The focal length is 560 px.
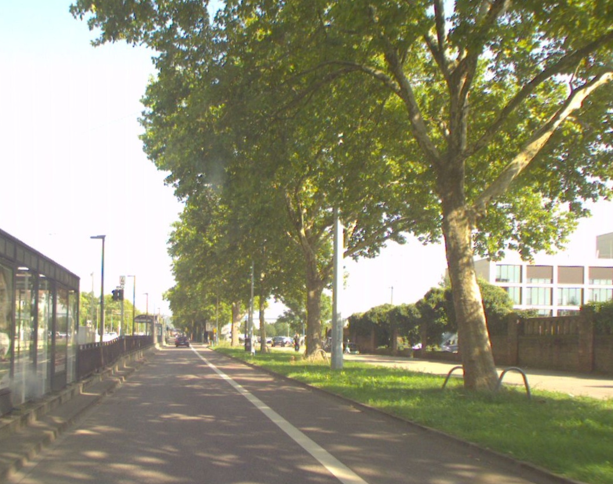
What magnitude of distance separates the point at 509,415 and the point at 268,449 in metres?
4.85

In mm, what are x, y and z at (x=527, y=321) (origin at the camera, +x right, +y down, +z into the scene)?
(9632, 3773, 28549)

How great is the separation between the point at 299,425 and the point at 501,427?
2.82m

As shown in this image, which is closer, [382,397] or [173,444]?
[173,444]

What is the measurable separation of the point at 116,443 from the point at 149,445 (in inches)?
18.0

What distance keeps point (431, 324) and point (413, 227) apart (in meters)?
6.40

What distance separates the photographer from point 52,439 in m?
6.99

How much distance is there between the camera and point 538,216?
3072cm

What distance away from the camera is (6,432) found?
6538mm

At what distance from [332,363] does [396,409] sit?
47.7 ft

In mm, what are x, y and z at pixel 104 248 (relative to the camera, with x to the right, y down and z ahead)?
(-7092, 105, 18928)

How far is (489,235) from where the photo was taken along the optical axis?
27760mm

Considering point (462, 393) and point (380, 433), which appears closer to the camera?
point (380, 433)

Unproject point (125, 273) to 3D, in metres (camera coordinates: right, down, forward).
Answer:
(-8.90, 1.39, 26.55)

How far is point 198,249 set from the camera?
4275 centimetres

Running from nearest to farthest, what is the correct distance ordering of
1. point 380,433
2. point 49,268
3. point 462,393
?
point 380,433
point 49,268
point 462,393

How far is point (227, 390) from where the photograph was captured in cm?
1427

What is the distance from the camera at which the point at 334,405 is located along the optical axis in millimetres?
11474

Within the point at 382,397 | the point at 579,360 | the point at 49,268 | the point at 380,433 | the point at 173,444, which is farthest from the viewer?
the point at 579,360

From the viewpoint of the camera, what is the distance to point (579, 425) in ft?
30.2

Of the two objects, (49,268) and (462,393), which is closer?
(49,268)

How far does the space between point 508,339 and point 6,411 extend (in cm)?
2628

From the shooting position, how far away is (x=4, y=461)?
17.1 ft
